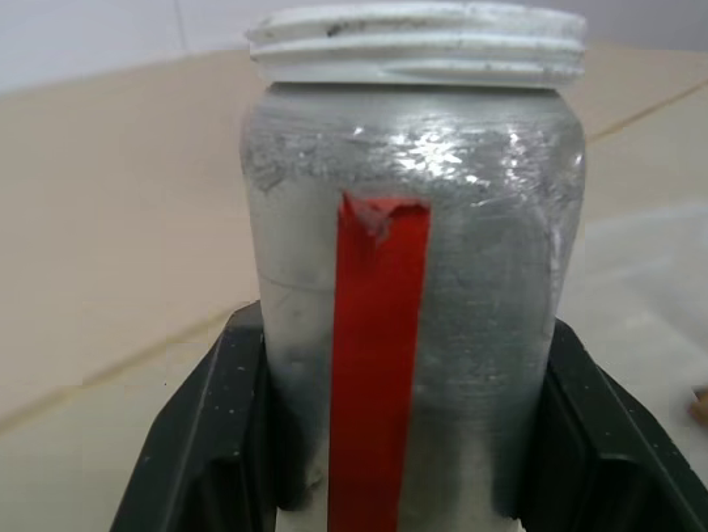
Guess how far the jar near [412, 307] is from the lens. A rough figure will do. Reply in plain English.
That's 6 cm.
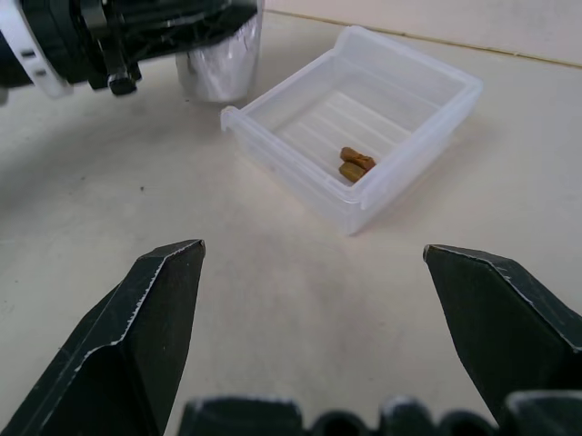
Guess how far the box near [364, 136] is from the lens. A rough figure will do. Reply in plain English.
That's 24 cm.
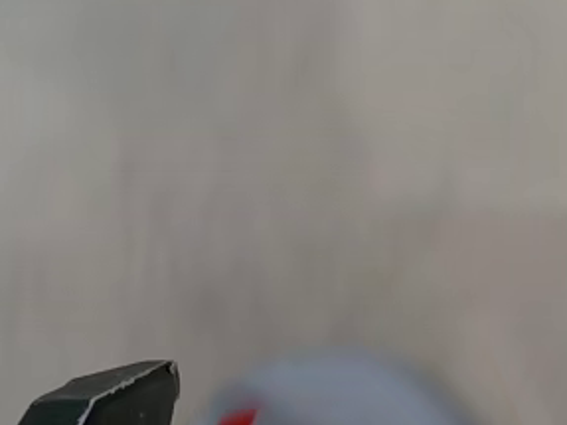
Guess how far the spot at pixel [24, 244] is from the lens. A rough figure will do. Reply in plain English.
That's 15 cm.
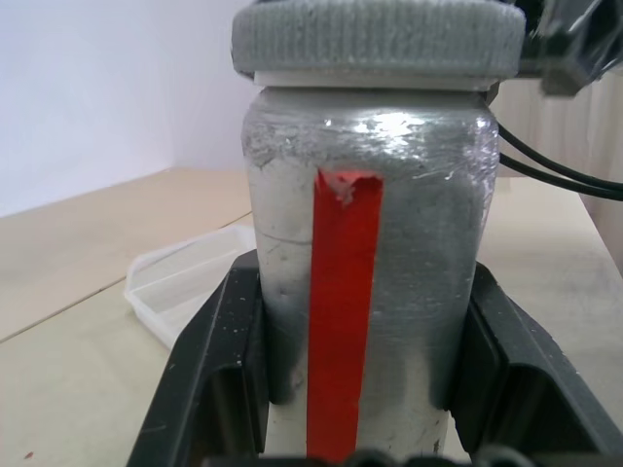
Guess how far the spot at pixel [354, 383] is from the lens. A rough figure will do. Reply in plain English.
That's 7 cm.
